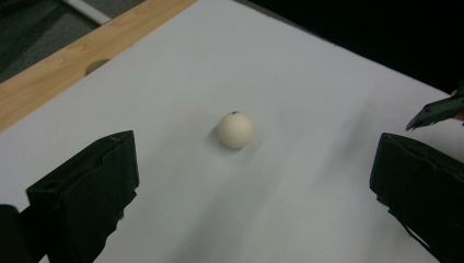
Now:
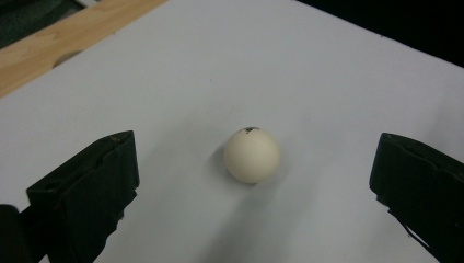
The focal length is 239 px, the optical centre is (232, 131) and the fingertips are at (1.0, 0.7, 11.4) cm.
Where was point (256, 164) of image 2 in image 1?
[239, 134]
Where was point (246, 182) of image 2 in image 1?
[234, 147]
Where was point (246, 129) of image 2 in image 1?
[232, 113]
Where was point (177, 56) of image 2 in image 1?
[181, 63]
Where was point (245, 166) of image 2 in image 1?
[232, 135]
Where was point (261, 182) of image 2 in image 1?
[243, 147]
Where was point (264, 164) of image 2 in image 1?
[244, 134]
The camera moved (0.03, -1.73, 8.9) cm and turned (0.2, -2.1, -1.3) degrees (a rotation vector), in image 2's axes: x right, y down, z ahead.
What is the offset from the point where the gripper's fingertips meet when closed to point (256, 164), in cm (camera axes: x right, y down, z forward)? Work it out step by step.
Match in image 1: (239, 134)
Lens distortion: small
Without the rotation = (239, 134) rotated by (-0.2, 2.1, 1.3) degrees = (248, 135)
Disparity in y = 135 - 164 = -29 px
Pixels from centre = 135 - 131 = 4 px
Depth = (focal length · move down - pixels from centre · move ahead) / disparity = (239 · (-1.73) - 4 · 8.9) / (-29) = (-413.47 - 35.6) / (-29) = -449.07 / (-29) = 15.5 cm
Right of the camera = (x - centre x) · depth / focal length = (256 - 232) · 15.5 / 239 = 1.6 cm
Down from the camera = (y - centre y) · depth / focal length = (164 - 131) · 15.5 / 239 = 2.1 cm
From the fingertips = (right, down, depth) - fingertips = (1.6, 2.1, 15.5) - (1.0, 0.7, 11.4) = (0.6, 1.4, 4.1) cm
Between the fingers? no
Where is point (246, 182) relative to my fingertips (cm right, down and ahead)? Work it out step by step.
Match in image 1: (234, 147)
Lens distortion: small
Without the rotation = (234, 147) rotated by (-0.2, 2.1, 1.3) degrees = (242, 148)
Disparity in y = 148 - 182 = -34 px
Pixels from centre = 148 - 131 = 17 px
Depth = (focal length · move down - pixels from centre · move ahead) / disparity = (239 · (-1.73) - 17 · 8.9) / (-34) = (-413.47 - 151.3) / (-34) = -564.77 / (-34) = 16.6 cm
Right of the camera = (x - centre x) · depth / focal length = (246 - 232) · 16.6 / 239 = 1.0 cm
Down from the camera = (y - centre y) · depth / focal length = (182 - 131) · 16.6 / 239 = 3.5 cm
From the fingertips = (right, down, depth) - fingertips = (1.0, 3.5, 16.6) - (1.0, 0.7, 11.4) = (0.0, 2.8, 5.2) cm
Between the fingers? no
